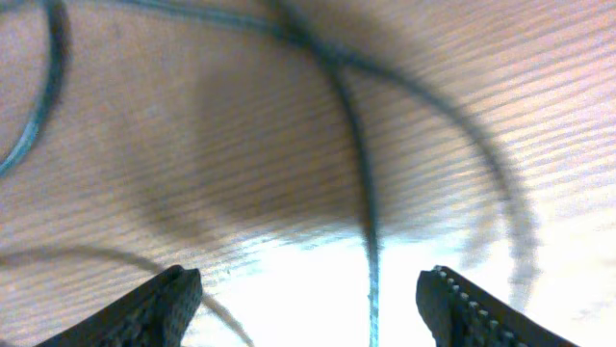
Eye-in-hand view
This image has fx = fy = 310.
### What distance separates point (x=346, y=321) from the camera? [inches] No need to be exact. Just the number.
5

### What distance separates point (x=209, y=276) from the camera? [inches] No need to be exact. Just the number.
5

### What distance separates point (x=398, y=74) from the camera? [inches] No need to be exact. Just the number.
5

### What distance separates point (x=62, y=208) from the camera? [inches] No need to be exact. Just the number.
5

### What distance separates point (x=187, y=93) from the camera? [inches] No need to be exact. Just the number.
5

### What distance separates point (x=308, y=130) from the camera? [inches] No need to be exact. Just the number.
5

